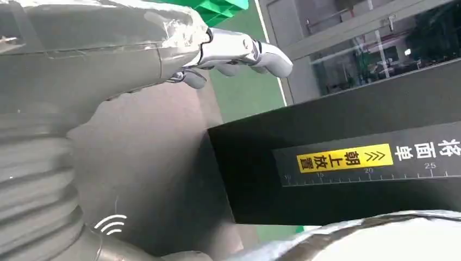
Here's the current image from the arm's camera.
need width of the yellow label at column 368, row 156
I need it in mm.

approx. 21mm

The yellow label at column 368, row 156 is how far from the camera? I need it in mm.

approx. 229mm

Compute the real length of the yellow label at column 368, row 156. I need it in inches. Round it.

approx. 4in

